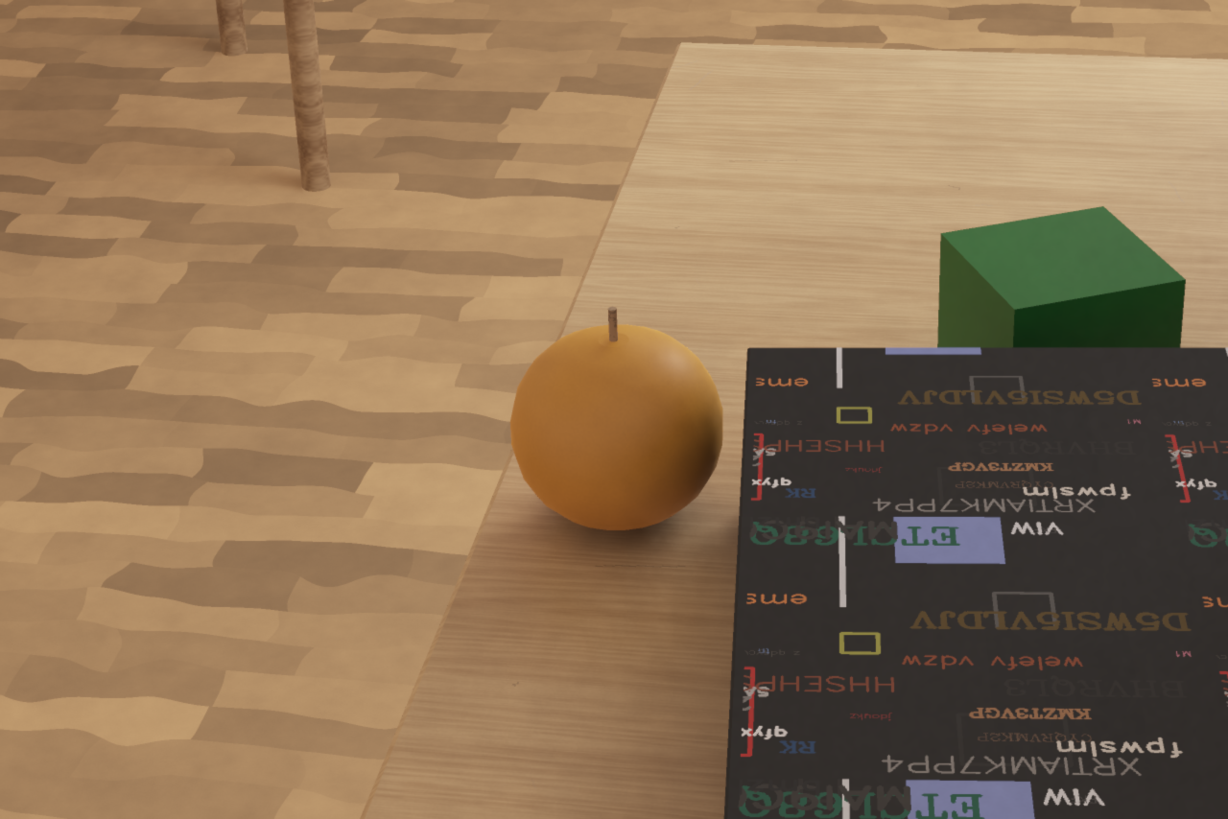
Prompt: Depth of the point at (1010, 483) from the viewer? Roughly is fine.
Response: 69 centimeters

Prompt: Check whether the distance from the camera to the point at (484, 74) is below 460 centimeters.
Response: yes

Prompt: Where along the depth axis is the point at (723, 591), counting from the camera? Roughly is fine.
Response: 74 centimeters

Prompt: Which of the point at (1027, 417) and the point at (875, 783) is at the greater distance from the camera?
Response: the point at (1027, 417)

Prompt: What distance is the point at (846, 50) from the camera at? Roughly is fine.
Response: 110 centimeters

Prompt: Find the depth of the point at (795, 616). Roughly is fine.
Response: 63 centimeters

